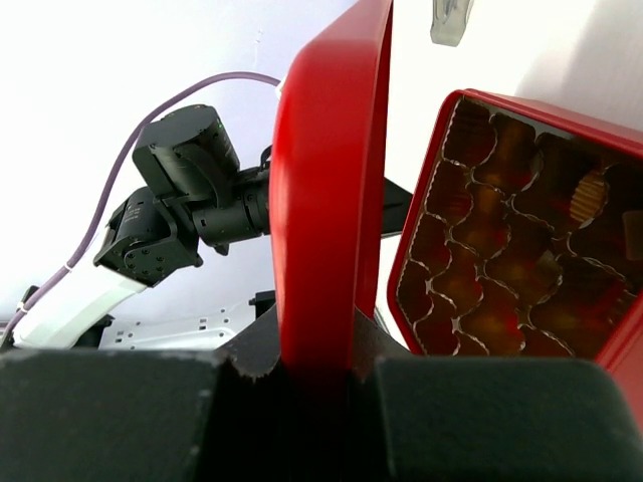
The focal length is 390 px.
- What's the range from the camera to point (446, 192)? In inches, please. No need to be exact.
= 11
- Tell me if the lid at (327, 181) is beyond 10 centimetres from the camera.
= No
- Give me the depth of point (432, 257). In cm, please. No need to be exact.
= 30
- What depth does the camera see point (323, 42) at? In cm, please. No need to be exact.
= 7
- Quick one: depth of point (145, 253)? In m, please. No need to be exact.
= 0.33
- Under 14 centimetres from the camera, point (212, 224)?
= No
